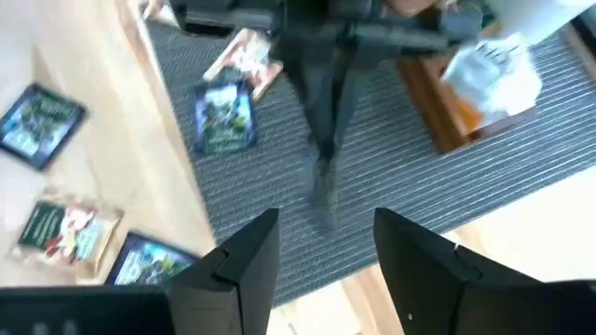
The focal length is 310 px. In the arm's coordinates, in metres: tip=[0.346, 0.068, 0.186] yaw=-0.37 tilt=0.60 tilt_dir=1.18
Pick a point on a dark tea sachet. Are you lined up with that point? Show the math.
Dark tea sachet: pixel (44, 116)
Where the gripper would land if it went straight down: (309, 234)
Error right in the image ≈ -0.263 m
Error up in the image ≈ 0.110 m
Image right, in the arm's axes = (cos(yaw), sin(yaw)) = (cos(-0.37), sin(-0.37)) = (0.932, -0.362)
Image up, in the arm's axes = (-sin(yaw), cos(yaw)) = (0.362, 0.932)
Move = error right × image right + error up × image up = -0.263 × (0.932, -0.362) + 0.110 × (0.362, 0.932) = (-0.205, 0.198) m
Target = tip + move = (0.346, 0.068) + (-0.205, 0.198) = (0.141, 0.266) m
Length of the move = √((-0.205)² + 0.198²) = 0.285 m
Lined up (within 0.02 m)? 0.285 ≥ 0.02, so no
